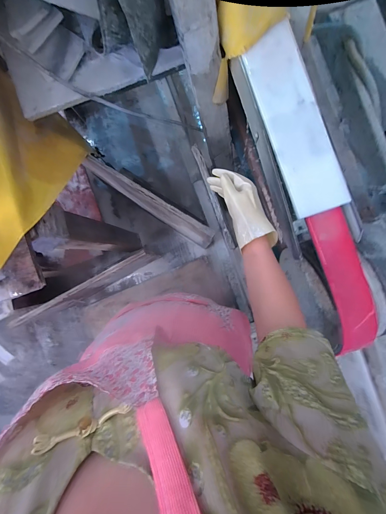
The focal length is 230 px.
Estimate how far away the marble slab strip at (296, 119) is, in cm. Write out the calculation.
Opposite edges: (265, 34), (327, 210)
Actual size ≈ 35.2 cm
Size in pixels = √((327 − 265)² + (210 − 34)²) = 187 px
Depth = focal length × actual size ÷ size in pixels = 230 × 35.2 ÷ 187 = 43.3 cm
